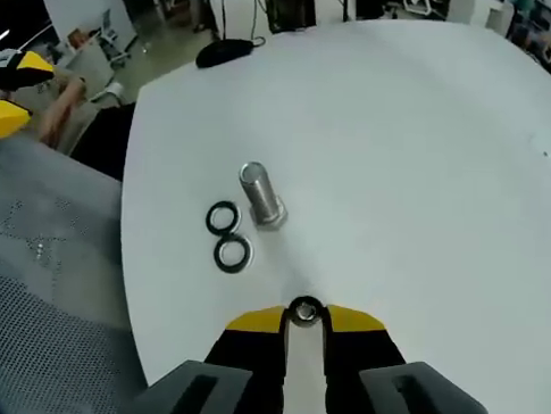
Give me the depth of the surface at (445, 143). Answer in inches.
I'd say 8.7 inches.
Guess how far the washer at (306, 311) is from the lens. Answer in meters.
The depth is 0.122 meters.
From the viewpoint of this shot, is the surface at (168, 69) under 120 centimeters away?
no
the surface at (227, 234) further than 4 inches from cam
yes
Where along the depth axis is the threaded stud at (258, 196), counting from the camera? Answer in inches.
Close to 6.6 inches.
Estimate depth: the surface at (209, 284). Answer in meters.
I'd estimate 0.194 meters.
